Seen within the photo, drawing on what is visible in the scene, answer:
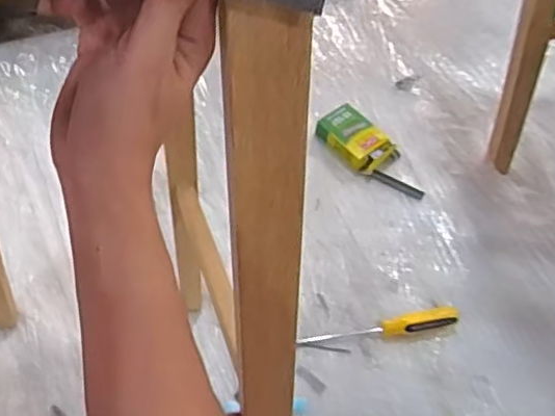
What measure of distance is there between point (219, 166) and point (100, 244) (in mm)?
74

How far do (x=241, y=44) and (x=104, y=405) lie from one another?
0.657 feet

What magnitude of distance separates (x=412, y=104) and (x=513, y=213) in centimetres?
28.6

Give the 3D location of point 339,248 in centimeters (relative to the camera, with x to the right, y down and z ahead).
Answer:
(9.5, 6.6, 104.1)

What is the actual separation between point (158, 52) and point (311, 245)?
0.769 meters

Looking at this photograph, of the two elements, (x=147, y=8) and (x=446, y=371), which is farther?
(x=446, y=371)

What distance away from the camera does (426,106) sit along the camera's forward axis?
1221 millimetres

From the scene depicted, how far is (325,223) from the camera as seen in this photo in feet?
3.490

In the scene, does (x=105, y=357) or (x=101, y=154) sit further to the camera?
(x=105, y=357)

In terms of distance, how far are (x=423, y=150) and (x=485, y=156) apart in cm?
10.2

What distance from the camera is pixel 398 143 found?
1169mm

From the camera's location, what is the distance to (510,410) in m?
0.909

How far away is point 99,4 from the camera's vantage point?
32.3cm

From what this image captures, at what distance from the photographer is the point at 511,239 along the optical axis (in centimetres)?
104.9

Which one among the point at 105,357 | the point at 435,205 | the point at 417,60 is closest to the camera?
the point at 105,357

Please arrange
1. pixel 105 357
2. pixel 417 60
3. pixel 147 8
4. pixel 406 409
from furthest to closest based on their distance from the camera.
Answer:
pixel 417 60
pixel 406 409
pixel 105 357
pixel 147 8

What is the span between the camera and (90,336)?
32.9 centimetres

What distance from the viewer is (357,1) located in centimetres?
140.3

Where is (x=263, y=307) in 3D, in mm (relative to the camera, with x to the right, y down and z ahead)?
(-11, 63, 400)

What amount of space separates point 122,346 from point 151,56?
5.74 inches

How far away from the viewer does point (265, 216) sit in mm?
365

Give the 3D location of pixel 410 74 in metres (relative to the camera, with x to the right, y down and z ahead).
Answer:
(0.247, -0.255, 1.261)
